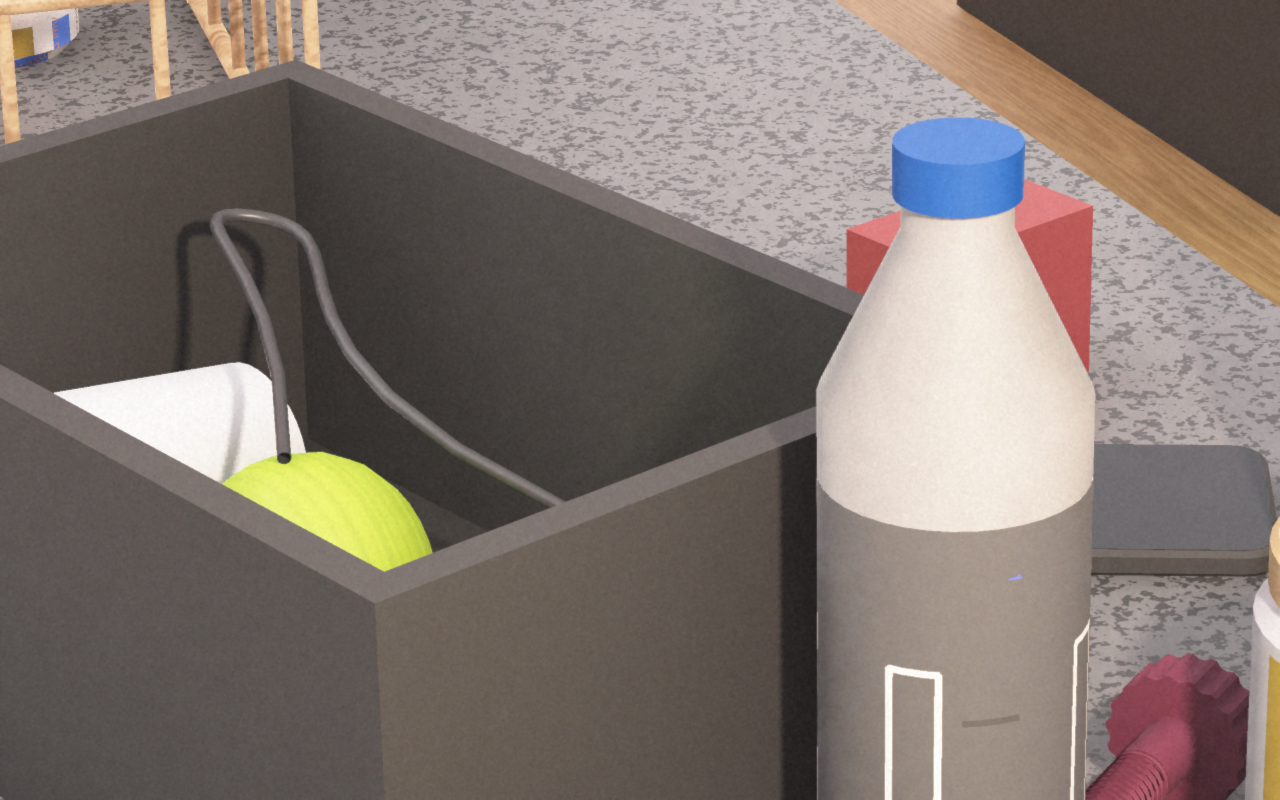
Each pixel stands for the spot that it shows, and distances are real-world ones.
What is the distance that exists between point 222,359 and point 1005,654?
14.42 inches

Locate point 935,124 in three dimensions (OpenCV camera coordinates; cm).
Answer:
(6.8, -6.3, 99.8)

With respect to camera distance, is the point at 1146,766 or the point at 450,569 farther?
the point at 1146,766

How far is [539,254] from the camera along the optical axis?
1.213 metres

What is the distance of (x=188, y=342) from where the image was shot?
1.290 metres

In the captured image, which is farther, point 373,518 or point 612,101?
point 612,101

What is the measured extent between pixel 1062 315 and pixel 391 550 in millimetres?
300

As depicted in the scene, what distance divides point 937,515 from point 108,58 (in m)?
0.735

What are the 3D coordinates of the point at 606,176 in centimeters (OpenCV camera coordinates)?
(-1.2, -7.9, 153.6)

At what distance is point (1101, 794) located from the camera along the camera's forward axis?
107.7 cm

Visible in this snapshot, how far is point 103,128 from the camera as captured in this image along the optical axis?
49.17 inches

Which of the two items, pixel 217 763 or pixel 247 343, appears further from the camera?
pixel 247 343

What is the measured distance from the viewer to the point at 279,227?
1.247 meters

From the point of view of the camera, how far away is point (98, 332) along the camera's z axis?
126.7 centimetres

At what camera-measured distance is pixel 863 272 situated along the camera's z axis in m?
1.337

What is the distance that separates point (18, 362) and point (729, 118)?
40.6 centimetres

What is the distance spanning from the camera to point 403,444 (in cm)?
129.3

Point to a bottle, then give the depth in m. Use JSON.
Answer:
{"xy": [954, 502], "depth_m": 0.991}
